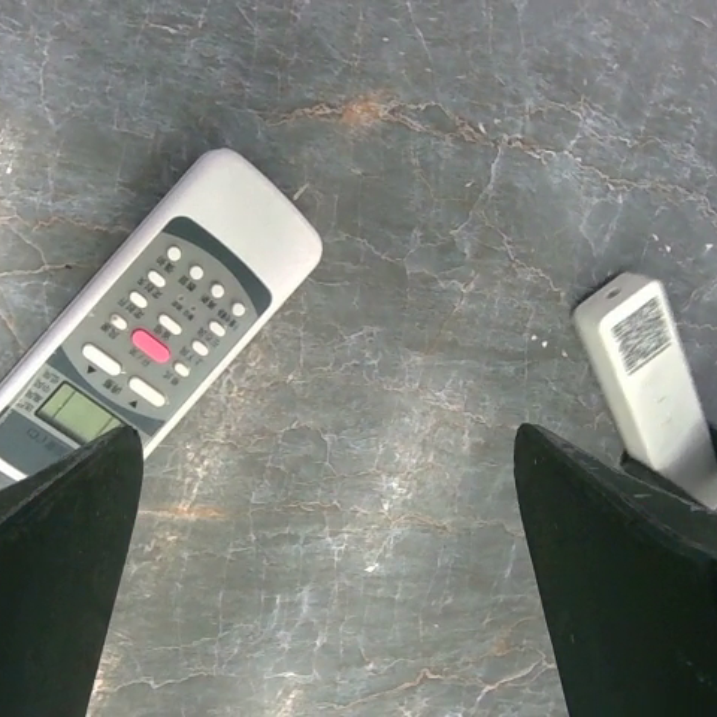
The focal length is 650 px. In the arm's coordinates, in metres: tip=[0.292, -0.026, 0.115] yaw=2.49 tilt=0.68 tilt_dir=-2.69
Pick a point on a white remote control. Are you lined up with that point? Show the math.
White remote control: at (172, 306)
Spot straight below the gripper: (242, 345)
Gap right in the image: about -0.024 m
Gap up in the image: about 0.016 m
Image right, in the arm's axes = (cos(yaw), sin(yaw)) = (cos(2.49), sin(2.49)) = (-0.795, 0.606)
Image up, in the arm's axes = (-sin(yaw), cos(yaw)) = (-0.606, -0.795)
Move = gap right * image right + gap up * image up = -0.024 * (-0.795, 0.606) + 0.016 * (-0.606, -0.795) = (0.009, -0.027) m
Target = tip + move = (0.292, -0.026) + (0.009, -0.027) = (0.301, -0.053) m
Length of the move = sqrt(0.009^2 + (-0.027)^2) = 0.028 m
Lined up (within 0.02 m)? 0.028 >= 0.02, so no
